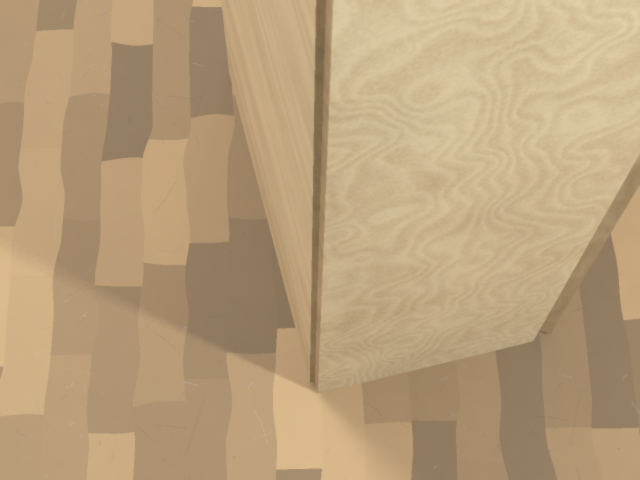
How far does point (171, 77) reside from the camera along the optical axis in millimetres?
867

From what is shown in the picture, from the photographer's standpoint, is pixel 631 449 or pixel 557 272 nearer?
pixel 557 272

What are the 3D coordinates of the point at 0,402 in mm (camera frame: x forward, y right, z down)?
(760, -216, 110)

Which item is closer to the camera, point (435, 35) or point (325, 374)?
point (435, 35)

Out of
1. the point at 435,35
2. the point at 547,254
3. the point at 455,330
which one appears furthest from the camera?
the point at 455,330

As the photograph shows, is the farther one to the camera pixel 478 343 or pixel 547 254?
pixel 478 343

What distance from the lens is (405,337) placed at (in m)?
0.701

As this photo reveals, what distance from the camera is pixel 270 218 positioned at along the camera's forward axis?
2.579 feet

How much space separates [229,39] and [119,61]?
4.90 inches

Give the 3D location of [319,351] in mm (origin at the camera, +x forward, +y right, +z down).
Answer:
(684, 0, 68)

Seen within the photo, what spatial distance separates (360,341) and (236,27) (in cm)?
21.2

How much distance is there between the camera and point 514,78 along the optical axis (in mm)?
437

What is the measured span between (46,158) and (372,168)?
0.426 metres

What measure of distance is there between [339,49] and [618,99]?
0.491 feet

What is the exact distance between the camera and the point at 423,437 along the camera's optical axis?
75.4 centimetres

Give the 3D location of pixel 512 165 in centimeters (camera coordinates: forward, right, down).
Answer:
(51.0, 8.8, -3.4)

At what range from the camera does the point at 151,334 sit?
781mm

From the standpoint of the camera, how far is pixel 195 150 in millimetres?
841

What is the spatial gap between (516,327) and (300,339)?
145 millimetres

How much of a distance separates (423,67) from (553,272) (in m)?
0.279

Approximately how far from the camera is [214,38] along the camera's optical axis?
2.896ft

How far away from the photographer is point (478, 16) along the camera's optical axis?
39.1 centimetres

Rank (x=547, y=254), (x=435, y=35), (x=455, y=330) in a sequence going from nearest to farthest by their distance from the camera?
(x=435, y=35) → (x=547, y=254) → (x=455, y=330)
